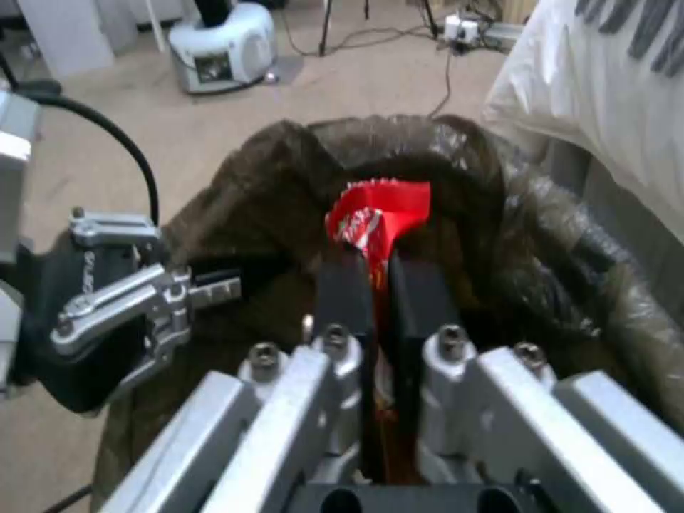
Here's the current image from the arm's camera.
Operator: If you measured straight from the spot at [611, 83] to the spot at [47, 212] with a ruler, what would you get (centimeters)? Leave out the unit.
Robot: 165.7
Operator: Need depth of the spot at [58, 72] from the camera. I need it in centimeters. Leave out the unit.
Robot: 230.9
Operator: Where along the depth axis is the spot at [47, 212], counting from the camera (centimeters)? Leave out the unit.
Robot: 122.8
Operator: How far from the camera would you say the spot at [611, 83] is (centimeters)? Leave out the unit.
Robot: 61.5
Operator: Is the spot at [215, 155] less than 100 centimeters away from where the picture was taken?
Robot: nope
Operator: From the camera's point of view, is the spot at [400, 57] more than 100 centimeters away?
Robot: yep
